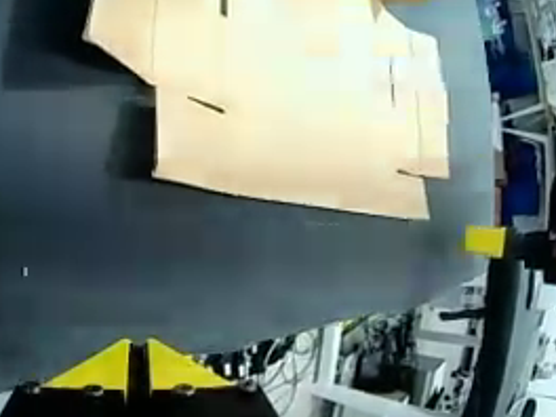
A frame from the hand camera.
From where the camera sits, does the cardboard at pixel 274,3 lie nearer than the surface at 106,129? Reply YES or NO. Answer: NO.
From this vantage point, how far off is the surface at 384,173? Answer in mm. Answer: Approximately 320 mm.
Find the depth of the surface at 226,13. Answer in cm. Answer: 19.5 cm, roughly.
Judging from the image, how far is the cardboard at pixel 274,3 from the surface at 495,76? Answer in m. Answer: Approximately 4.501 m.
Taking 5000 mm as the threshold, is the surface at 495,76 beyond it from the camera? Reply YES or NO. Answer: NO.
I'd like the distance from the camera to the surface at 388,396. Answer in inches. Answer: I'd estimate 66.1 in.
